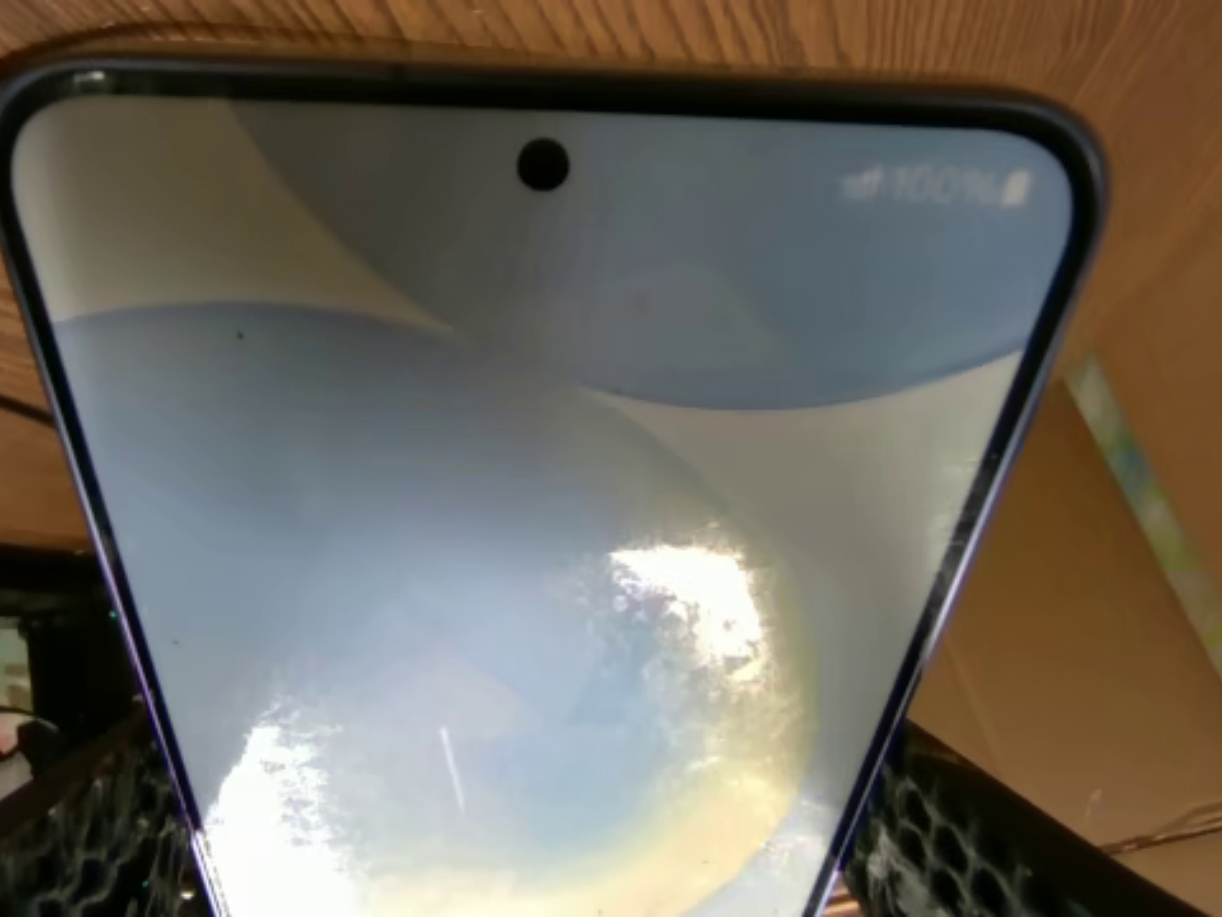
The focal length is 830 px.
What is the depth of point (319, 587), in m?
0.075
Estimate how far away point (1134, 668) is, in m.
0.817
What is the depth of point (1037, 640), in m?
0.849
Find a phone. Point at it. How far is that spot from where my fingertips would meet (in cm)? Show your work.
Where the fingertips would meet: at (528, 752), depth: about 9.5 cm
Phone: at (543, 357), depth: about 6.4 cm
Forward = object depth - fingertip depth = 6.4 - 9.5 = -3.1 cm
Right of the fingertips: about 0.1 cm
Down from the fingertips: about -4.2 cm
Distance = sqrt(forward^2 + right^2 + down^2) = sqrt((-3.1)^2 + 0.1^2 + (-4.2)^2) = 5.2 cm
